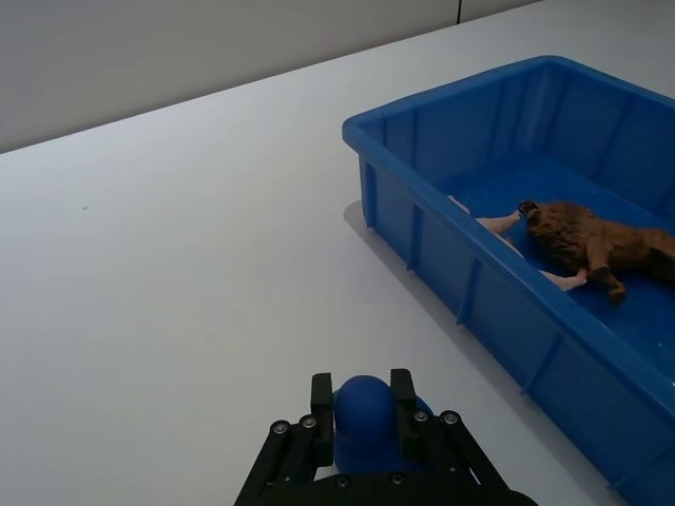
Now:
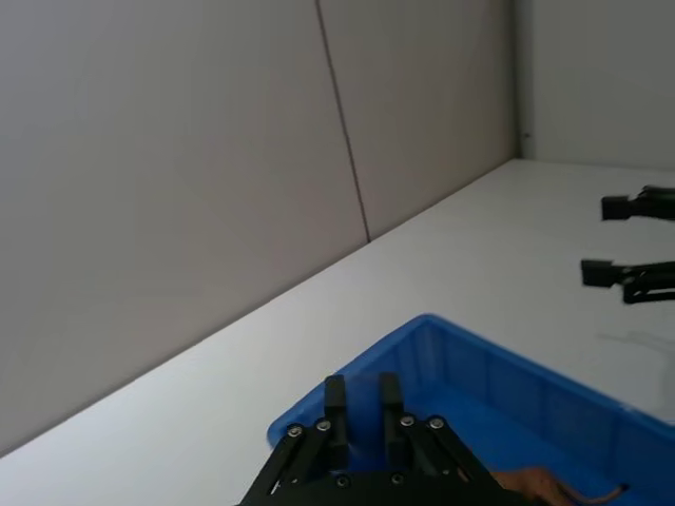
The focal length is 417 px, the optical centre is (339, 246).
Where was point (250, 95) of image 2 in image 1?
out of view
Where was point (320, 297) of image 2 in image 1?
[390, 66]
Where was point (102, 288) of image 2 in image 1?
out of view
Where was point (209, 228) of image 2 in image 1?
out of view
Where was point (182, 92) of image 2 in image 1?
out of view
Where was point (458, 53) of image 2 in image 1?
out of view
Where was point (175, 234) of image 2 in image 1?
out of view
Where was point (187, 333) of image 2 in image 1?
[233, 71]
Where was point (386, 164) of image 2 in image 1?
out of view
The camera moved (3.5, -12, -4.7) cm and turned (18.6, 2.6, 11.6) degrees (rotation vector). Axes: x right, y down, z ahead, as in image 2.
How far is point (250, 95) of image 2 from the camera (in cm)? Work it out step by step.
In image 1: out of view, so can't triangulate
Depth ~ 50.9 cm
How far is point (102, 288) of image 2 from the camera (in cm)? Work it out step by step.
In image 1: out of view, so can't triangulate
Depth ~ 45.0 cm
